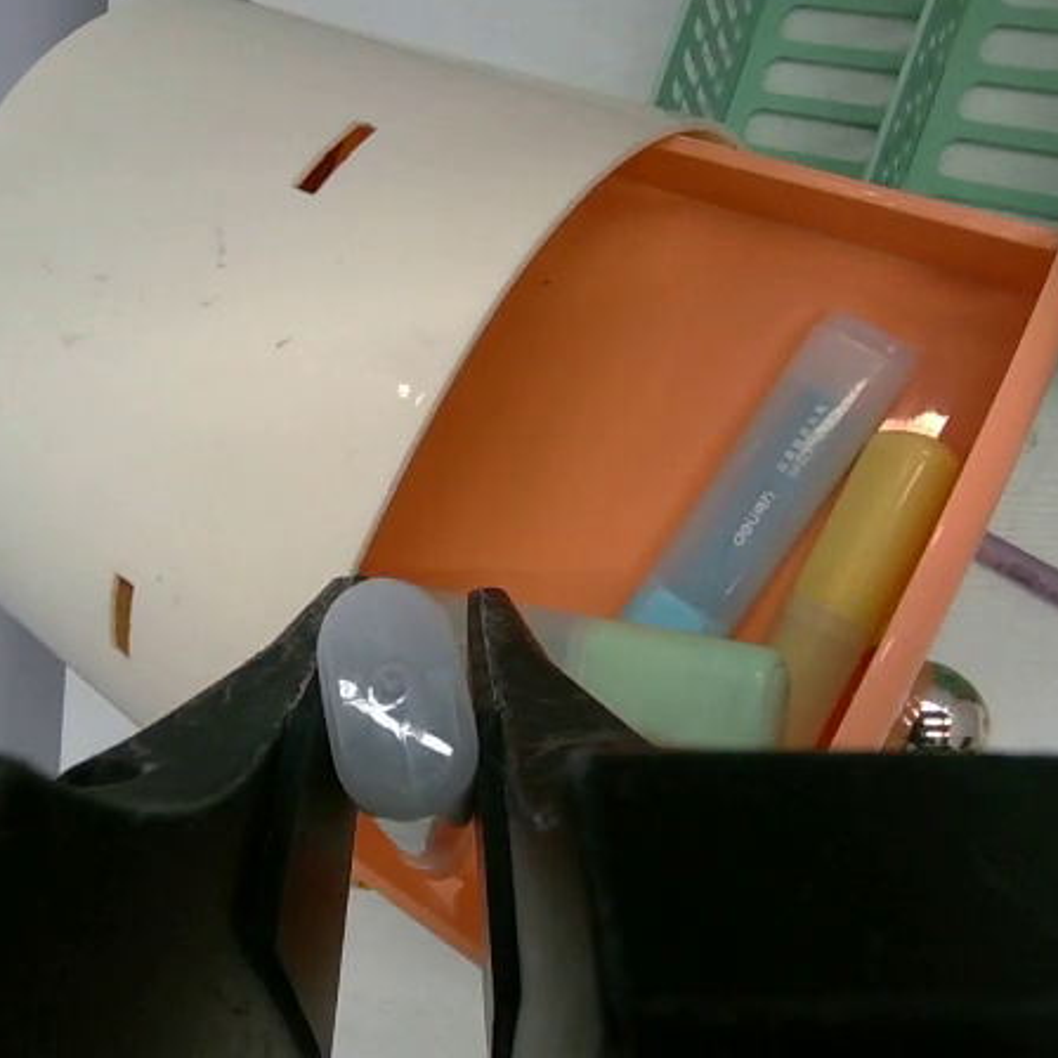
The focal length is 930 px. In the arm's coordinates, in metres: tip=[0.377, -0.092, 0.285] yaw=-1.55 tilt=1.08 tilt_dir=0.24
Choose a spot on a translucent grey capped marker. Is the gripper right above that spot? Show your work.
Translucent grey capped marker: pixel (390, 709)
Spot straight below the gripper: (690, 630)
Offset right in the picture ≈ 0.017 m (measured parallel to the ground, though from here the point appears left of the landing spot)
Offset up in the picture ≈ -0.013 m
Picture right, in the arm's axes = (cos(yaw), sin(yaw)) = (cos(-1.55), sin(-1.55)) = (0.021, -1.000)
Picture up, in the arm's axes = (-sin(yaw), cos(yaw)) = (1.000, 0.021)
Move = offset right × picture right + offset up × picture up = 0.017 × (0.021, -1.000) + (-0.013) × (1.000, 0.021) = (-0.013, -0.017) m
Target = tip + move = (0.377, -0.092) + (-0.013, -0.017) = (0.364, -0.109) m
Length of the move = √((-0.013)² + (-0.017)²) = 0.021 m
Lined up (within 0.02 m)? 0.021 ≥ 0.02, so no
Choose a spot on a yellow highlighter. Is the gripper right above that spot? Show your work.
Yellow highlighter: pixel (874, 527)
Spot straight below the gripper: (690, 630)
Offset right in the picture ≈ 0.069 m
Offset up in the picture ≈ 0.017 m
Picture right, in the arm's axes = (cos(yaw), sin(yaw)) = (cos(-1.55), sin(-1.55)) = (0.021, -1.000)
Picture up, in the arm's axes = (-sin(yaw), cos(yaw)) = (1.000, 0.021)
Move = offset right × picture right + offset up × picture up = 0.069 × (0.021, -1.000) + 0.017 × (1.000, 0.021) = (0.018, -0.069) m
Target = tip + move = (0.377, -0.092) + (0.018, -0.069) = (0.395, -0.161) m
Length of the move = √(0.018² + (-0.069)²) = 0.071 m
Lined up (within 0.02 m)? 0.071 ≥ 0.02, so no
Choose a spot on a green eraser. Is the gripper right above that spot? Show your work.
Green eraser: pixel (674, 676)
Spot straight below the gripper: (690, 630)
Offset right in the picture ≈ 0.031 m
Offset up in the picture ≈ -0.013 m
Picture right, in the arm's axes = (cos(yaw), sin(yaw)) = (cos(-1.55), sin(-1.55)) = (0.021, -1.000)
Picture up, in the arm's axes = (-sin(yaw), cos(yaw)) = (1.000, 0.021)
Move = offset right × picture right + offset up × picture up = 0.031 × (0.021, -1.000) + (-0.013) × (1.000, 0.021) = (-0.012, -0.031) m
Target = tip + move = (0.377, -0.092) + (-0.012, -0.031) = (0.365, -0.123) m
Length of the move = √((-0.012)² + (-0.031)²) = 0.033 m
Lined up (within 0.02 m)? 0.033 ≥ 0.02, so no
